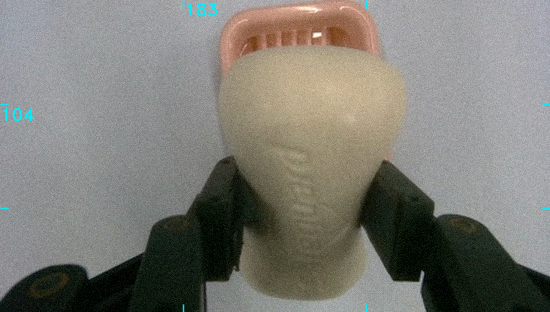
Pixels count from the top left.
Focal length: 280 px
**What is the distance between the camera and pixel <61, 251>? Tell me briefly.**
It's roughly 6.9 in from the lens.

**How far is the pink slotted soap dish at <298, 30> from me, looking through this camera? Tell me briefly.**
Roughly 6.5 in from the viewpoint.

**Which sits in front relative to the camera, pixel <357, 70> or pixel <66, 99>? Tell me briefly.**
That's pixel <357, 70>.

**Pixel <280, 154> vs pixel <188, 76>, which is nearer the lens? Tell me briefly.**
The closer one is pixel <280, 154>.

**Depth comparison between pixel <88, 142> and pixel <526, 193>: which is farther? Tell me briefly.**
Probably pixel <526, 193>.

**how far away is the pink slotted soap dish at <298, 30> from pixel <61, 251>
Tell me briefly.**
The distance is about 7.8 in.

